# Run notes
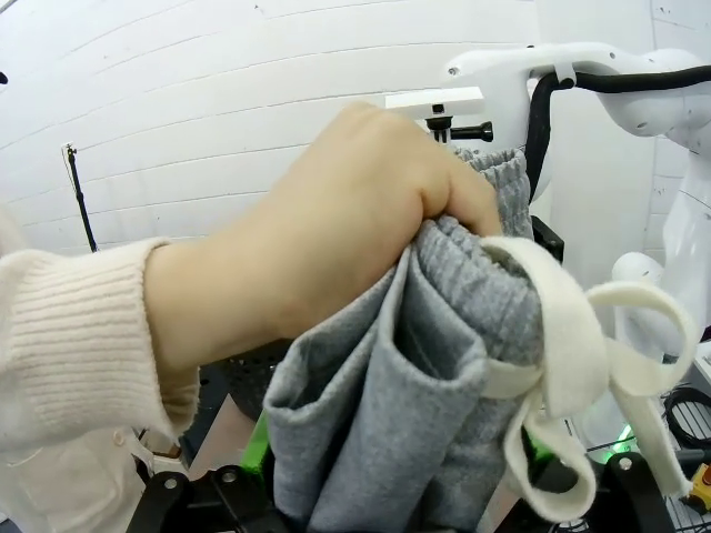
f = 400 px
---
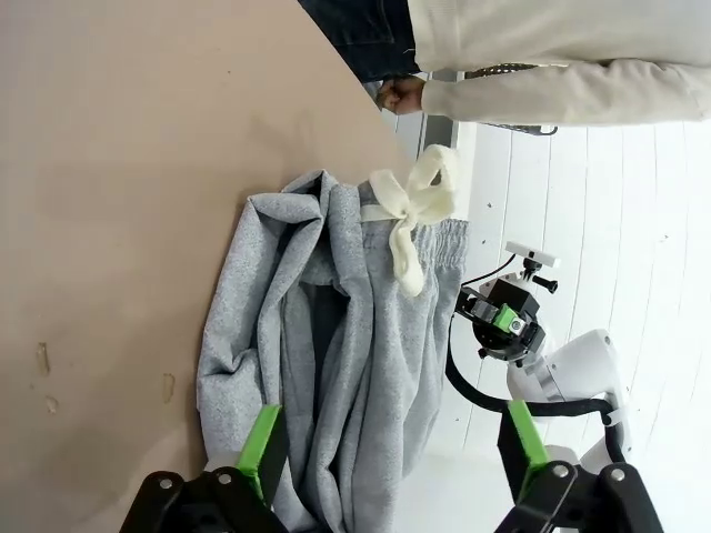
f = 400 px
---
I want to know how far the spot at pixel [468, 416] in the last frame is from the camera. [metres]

About 1.71 meters.

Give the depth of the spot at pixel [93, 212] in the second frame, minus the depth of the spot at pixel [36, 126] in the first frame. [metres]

-1.61 meters.

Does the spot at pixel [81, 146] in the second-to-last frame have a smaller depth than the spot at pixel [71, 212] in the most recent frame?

No.

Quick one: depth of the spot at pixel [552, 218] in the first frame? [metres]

About 1.56 meters.

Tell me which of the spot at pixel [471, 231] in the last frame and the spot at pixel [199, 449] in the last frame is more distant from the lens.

The spot at pixel [471, 231] in the last frame.

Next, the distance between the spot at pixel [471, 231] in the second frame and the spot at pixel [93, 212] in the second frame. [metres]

About 1.78 meters.

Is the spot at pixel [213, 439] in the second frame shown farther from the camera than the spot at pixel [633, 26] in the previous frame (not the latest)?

No.

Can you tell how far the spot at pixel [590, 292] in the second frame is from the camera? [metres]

About 1.61 meters.

